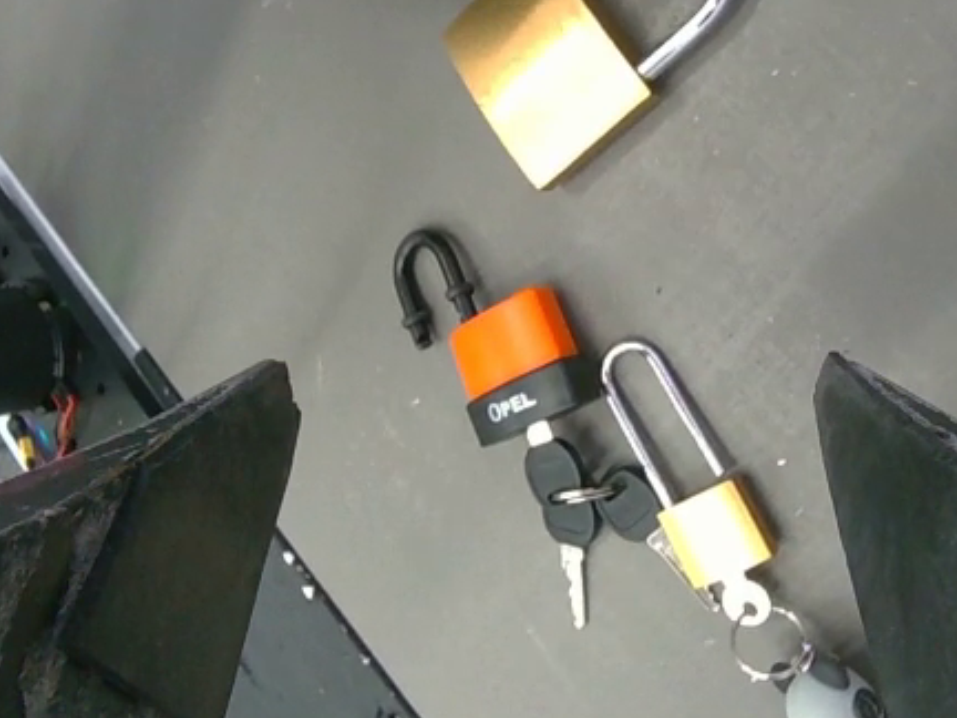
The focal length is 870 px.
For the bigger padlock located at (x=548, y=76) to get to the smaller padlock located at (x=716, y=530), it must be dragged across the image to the right.
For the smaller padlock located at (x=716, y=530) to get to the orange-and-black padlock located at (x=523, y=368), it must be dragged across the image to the left.
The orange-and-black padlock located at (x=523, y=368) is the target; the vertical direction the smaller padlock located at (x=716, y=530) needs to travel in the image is up.
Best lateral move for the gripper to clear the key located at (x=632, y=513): left.
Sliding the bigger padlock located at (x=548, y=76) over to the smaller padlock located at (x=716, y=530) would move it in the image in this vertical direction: down.
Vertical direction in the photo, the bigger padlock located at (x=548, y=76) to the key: down.
